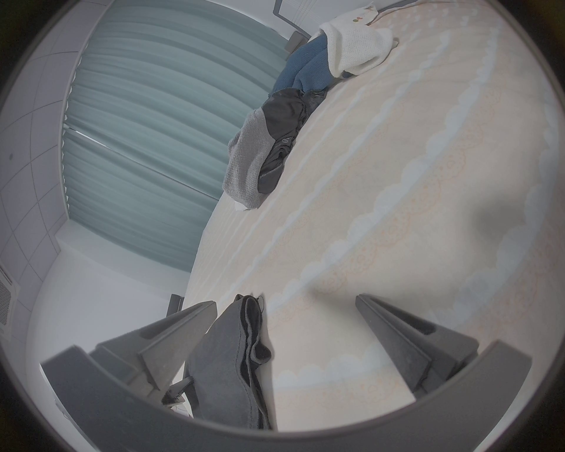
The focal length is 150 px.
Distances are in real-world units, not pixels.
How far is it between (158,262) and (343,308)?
9.793ft

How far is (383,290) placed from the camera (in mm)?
75

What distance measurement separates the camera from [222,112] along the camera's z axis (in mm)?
1094

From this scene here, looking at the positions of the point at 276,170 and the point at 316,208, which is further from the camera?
the point at 276,170

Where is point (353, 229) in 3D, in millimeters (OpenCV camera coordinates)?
(54, 2, 109)

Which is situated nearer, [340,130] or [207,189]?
[340,130]

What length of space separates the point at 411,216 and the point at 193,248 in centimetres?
240.8

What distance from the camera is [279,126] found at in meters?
0.276

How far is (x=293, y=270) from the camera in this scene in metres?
0.148

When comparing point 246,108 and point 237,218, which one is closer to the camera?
point 237,218

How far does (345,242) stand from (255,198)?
0.683ft

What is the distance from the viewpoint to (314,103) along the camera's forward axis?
0.889ft

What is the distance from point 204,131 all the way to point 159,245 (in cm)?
172.9

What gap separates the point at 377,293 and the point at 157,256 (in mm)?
2847

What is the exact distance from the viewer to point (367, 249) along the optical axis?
0.308ft

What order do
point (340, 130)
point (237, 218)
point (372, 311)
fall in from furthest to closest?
point (237, 218), point (340, 130), point (372, 311)

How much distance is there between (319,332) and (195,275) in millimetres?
917

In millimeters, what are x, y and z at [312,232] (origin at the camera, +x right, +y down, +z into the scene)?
(30, 6, 146)

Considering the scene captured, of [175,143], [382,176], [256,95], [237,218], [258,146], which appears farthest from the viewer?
[175,143]

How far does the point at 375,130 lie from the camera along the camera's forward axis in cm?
11.9

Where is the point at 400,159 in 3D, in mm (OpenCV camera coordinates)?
(89, -50, 91)

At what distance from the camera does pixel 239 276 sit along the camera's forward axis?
0.834 feet

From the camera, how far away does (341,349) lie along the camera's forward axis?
0.077 meters
